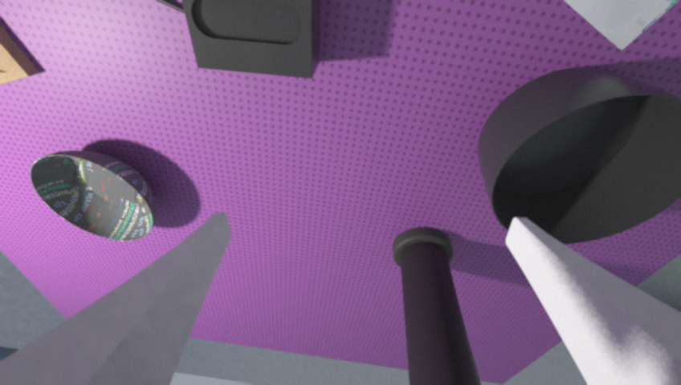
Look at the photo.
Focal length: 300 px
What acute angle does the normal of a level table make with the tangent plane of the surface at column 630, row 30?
90°
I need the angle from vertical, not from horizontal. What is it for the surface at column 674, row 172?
3°
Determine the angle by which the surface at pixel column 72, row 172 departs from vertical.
47°
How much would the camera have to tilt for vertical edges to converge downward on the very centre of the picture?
40°
